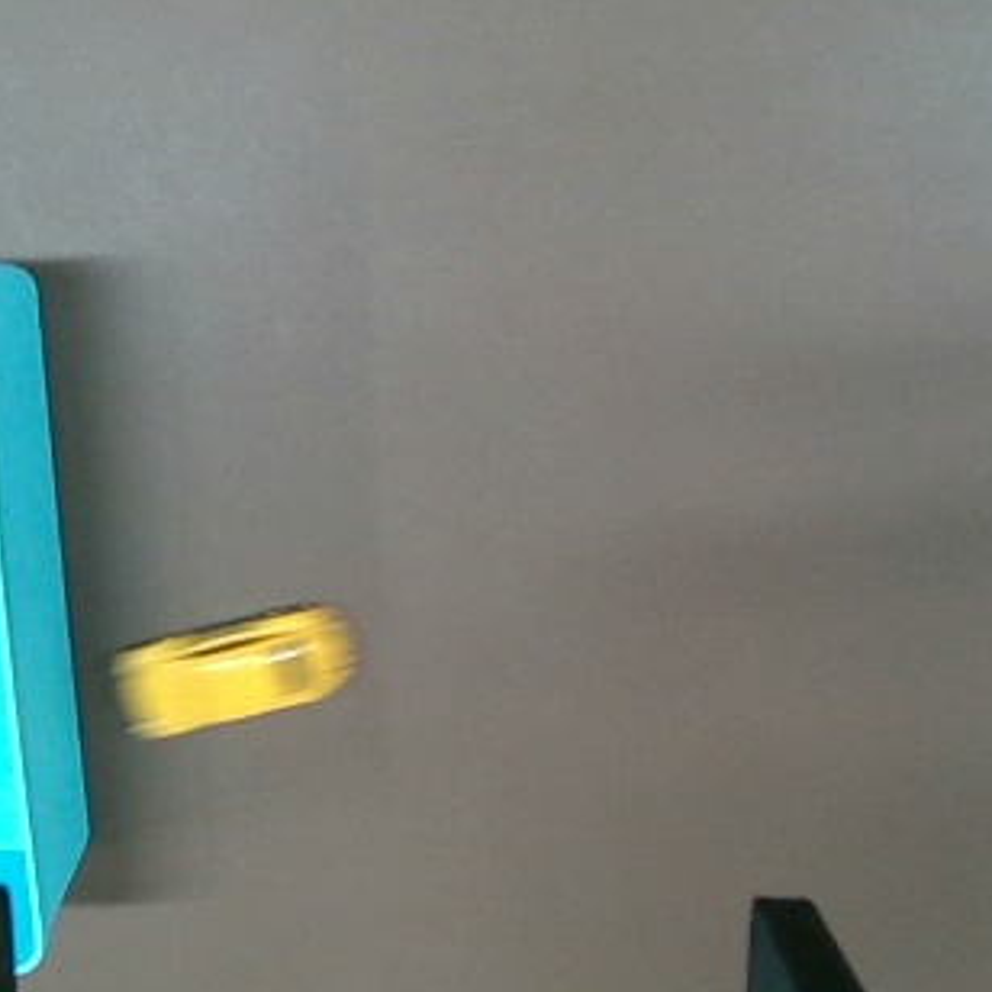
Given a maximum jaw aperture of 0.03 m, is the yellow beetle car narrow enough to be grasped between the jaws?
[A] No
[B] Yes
A
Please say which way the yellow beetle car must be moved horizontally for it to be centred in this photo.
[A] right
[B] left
A
